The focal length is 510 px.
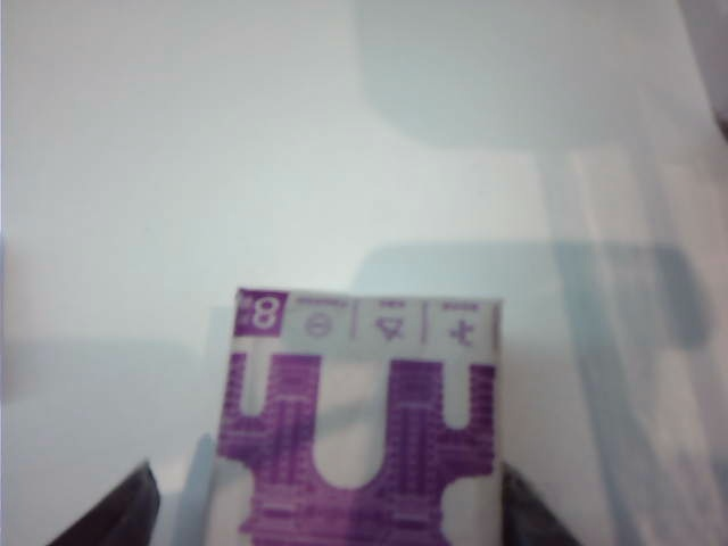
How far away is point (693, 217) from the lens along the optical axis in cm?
12.9

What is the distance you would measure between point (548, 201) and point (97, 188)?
0.122 metres

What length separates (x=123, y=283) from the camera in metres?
0.135

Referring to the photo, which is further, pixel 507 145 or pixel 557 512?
pixel 507 145

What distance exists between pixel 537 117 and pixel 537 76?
1.3 cm

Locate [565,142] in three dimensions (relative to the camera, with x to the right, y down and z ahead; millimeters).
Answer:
(51, -35, 138)

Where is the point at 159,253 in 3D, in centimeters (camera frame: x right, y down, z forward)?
(-5.7, -0.6, 13.7)

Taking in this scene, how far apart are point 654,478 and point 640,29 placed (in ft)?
0.394

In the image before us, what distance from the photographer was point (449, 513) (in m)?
0.086

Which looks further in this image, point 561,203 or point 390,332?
point 561,203

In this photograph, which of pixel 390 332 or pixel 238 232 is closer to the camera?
pixel 390 332

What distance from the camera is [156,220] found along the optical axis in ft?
0.459

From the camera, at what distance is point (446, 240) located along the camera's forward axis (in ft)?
0.434

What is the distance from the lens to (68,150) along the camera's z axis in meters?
0.149

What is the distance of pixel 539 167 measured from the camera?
136mm

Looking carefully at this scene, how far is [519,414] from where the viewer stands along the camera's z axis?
0.118 m

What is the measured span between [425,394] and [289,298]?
3.1 cm

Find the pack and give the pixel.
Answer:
[364, 421]
